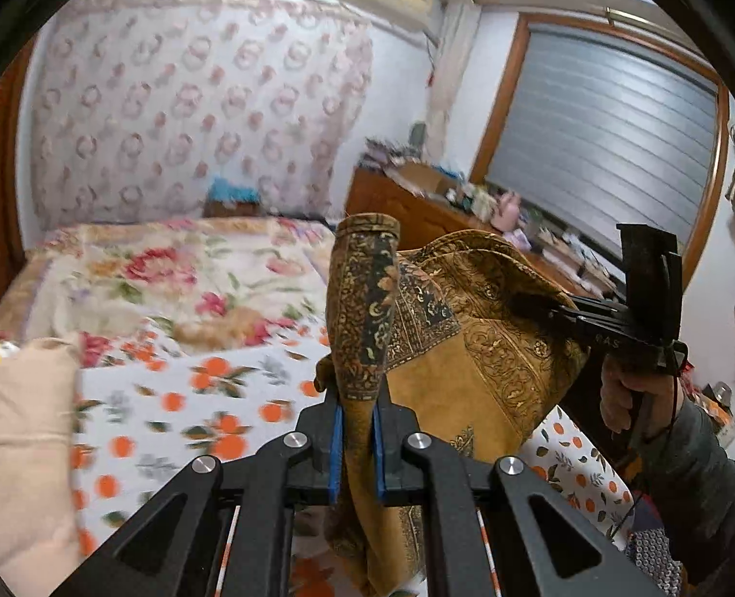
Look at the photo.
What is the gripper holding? It is holding a golden-brown patterned cloth.
Estimate the camera's range to the orange-print sheet at x=182, y=411. In m, please. 0.214 m
What is the Euclidean distance between the point at x=595, y=291 and the point at x=554, y=474 (m)? 1.370 m
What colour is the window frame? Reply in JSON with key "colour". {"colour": "brown"}
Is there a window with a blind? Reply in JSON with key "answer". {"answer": "yes"}
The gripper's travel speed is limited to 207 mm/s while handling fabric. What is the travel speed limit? The travel speed limit is 207 mm/s.
